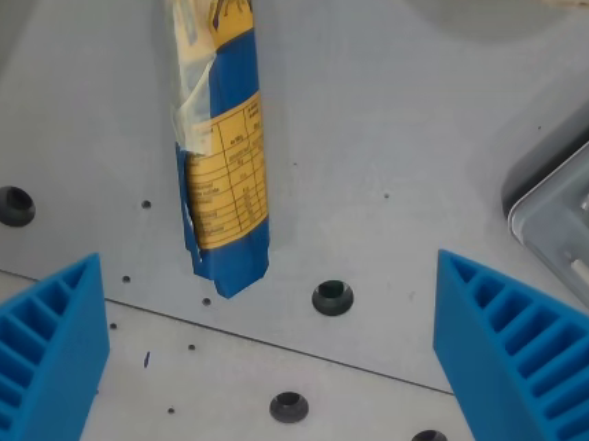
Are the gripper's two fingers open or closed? Open, with a gap between them
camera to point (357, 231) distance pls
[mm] Looks like 350 millimeters.
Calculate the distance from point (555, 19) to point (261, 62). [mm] Close to 111 millimeters.
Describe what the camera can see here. A long blue and yellow package with a printed table on it lies on a pale grey surface dotted with dark round fittings and small holes. Two blue ribbed gripper fingers reach in from the lower left and lower right. Part of a grey metallic object is visible at the right edge, and a thin seam runs across the lower part of the surface.
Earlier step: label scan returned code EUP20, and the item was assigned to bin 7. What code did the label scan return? EUP20
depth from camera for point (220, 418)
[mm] Around 384 millimeters.
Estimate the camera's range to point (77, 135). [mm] About 330 millimeters from the camera.
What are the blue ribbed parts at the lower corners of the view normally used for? Gripping and holding objects
